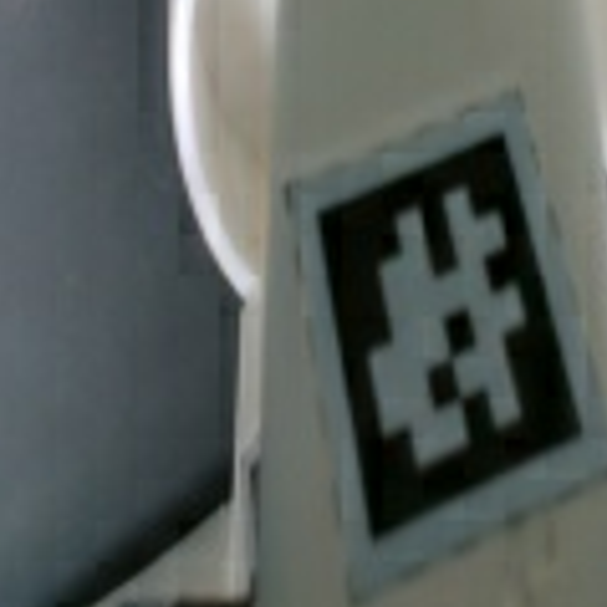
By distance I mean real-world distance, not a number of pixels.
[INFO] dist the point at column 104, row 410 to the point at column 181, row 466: 0.026 m
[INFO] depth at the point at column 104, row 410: 0.224 m
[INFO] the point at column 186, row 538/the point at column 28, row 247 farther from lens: The point at column 186, row 538
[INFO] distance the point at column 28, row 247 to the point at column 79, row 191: 0.016 m
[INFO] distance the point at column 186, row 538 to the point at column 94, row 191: 0.086 m
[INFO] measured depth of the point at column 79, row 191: 0.189 m
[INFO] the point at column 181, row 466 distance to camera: 0.239 m
